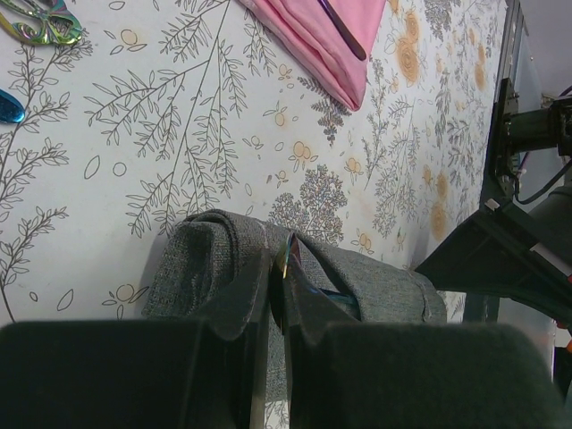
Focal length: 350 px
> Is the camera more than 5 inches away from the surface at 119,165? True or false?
true
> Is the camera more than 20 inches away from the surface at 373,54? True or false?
false
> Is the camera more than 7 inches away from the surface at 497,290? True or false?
true
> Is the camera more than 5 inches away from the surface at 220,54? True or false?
true
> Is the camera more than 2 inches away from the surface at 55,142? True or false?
true
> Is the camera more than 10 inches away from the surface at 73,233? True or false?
false
